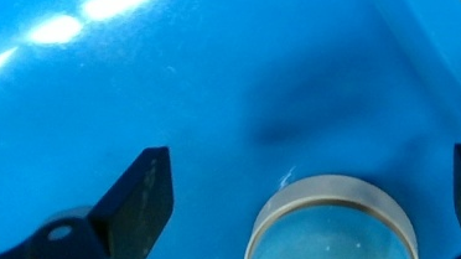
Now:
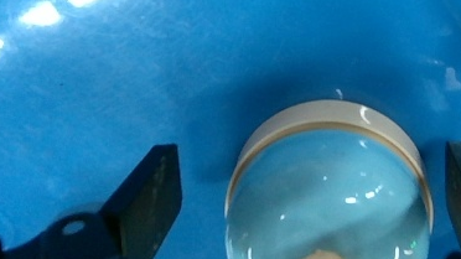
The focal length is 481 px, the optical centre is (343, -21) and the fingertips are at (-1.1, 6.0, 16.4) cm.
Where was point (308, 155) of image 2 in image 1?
[316, 229]
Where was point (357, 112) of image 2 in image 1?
[355, 187]
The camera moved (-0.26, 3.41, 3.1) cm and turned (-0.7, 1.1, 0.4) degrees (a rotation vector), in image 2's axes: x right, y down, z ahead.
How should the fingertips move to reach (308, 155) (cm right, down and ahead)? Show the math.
Match in image 1: (316, 229)
Lens distortion: small
Without the rotation = (316, 229) rotated by (0.7, -1.1, -0.4) degrees = (309, 222)
Disparity in y = 222 - 155 = 67 px
Pixels from centre = 222 - (-21) = 243 px
Depth = (focal length * move down - pixels from centre * move ahead) / disparity = (481 * 3.41 - 243 * 3.1) / 67 = (1640.21 - 753.3) / 67 = 886.91 / 67 = 13.2 cm
Right of the camera = (x - centre x) * depth / focal length = (308 - 343) * 13.2 / 481 = -1.0 cm
Down from the camera = (y - centre y) * depth / focal length = (155 - (-21)) * 13.2 / 481 = 4.8 cm
Offset = (right, down, depth) - fingertips = (-1.0, 4.8, 13.2) - (-1.1, 6.0, 16.4) = (0.1, -1.2, -3.2) cm
Would closing now pinch that exact spot? maybe
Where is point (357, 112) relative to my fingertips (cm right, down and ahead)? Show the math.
Match in image 1: (355, 187)
Lens distortion: small
Without the rotation = (355, 187) rotated by (0.7, -1.1, -0.4) degrees = (347, 180)
Disparity in y = 180 - 112 = 68 px
Pixels from centre = 180 - (-21) = 201 px
Depth = (focal length * move down - pixels from centre * move ahead) / disparity = (481 * 3.41 - 201 * 3.1) / 68 = (1640.21 - 623.1) / 68 = 1017.11 / 68 = 15.0 cm
Right of the camera = (x - centre x) * depth / focal length = (357 - 343) * 15.0 / 481 = 0.4 cm
Down from the camera = (y - centre y) * depth / focal length = (112 - (-21)) * 15.0 / 481 = 4.1 cm
Offset = (right, down, depth) - fingertips = (0.4, 4.1, 15.0) - (-1.1, 6.0, 16.4) = (1.5, -1.9, -1.4) cm
Would closing now pinch that exact spot? no
